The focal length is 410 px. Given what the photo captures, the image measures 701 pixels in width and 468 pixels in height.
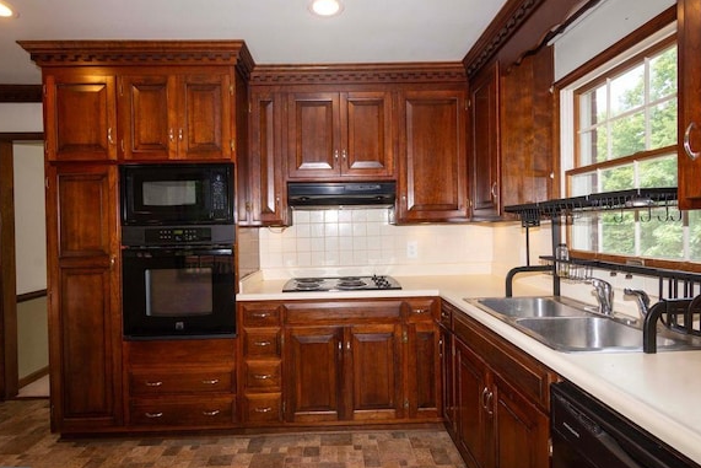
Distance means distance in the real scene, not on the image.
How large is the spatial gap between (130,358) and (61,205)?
98 centimetres

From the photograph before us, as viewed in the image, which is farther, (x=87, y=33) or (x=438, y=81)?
(x=438, y=81)

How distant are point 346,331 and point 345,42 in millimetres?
1702

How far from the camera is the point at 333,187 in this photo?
2.67 meters

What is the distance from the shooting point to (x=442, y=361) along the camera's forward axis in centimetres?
248

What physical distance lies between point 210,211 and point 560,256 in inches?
75.2

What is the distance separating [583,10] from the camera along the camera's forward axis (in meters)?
1.92

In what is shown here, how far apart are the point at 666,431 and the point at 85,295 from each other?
2680mm

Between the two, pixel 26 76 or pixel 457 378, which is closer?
pixel 457 378

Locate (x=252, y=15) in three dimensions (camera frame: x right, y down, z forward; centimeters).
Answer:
(-50, -110, 203)

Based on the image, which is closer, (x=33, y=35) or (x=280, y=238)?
(x=33, y=35)

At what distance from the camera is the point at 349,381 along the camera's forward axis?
248 centimetres

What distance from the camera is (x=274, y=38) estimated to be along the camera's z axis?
229 centimetres

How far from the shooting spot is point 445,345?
2.43 meters

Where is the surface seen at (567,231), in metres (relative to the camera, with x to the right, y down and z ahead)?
(1.22, -0.01, 2.33)

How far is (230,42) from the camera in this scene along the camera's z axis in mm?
2311

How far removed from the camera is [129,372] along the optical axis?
2373 mm

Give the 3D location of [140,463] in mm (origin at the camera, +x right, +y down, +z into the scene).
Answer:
(-1164, 1271, 2224)

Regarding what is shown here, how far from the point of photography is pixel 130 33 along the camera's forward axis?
221 centimetres

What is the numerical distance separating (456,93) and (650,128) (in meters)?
1.24

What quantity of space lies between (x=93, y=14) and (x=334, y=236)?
6.39ft
